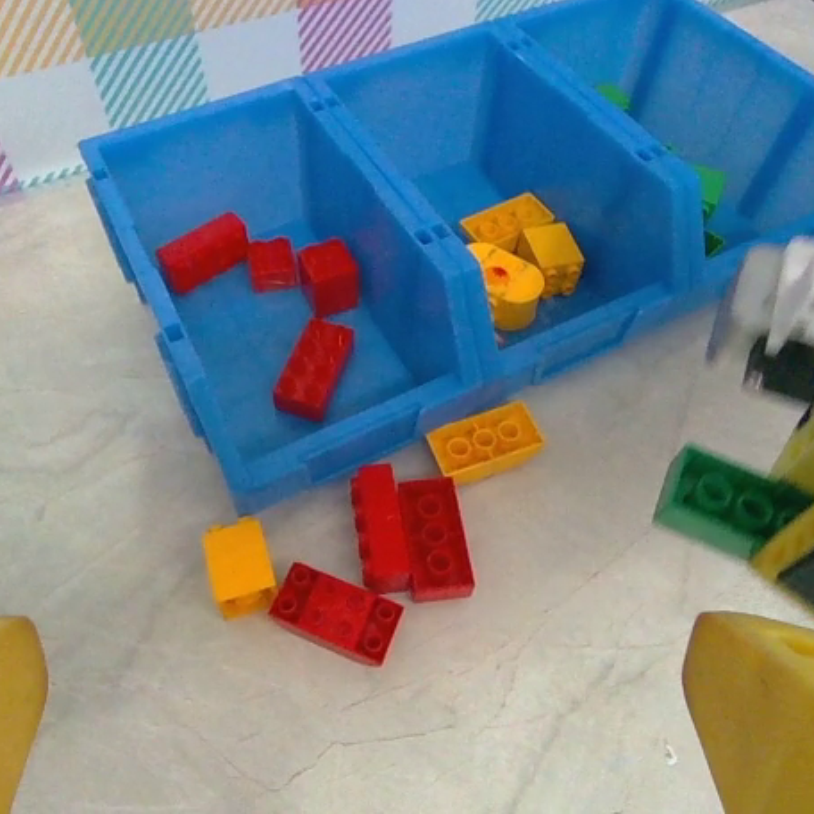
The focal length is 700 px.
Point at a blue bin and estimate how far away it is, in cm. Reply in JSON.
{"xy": [265, 154], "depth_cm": 48.3}
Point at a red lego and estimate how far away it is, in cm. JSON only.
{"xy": [320, 607], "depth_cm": 35.8}
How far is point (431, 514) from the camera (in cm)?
38.3
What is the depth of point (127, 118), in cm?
59.1
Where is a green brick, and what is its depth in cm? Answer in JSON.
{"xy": [716, 502], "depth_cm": 27.8}
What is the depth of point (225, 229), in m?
0.492
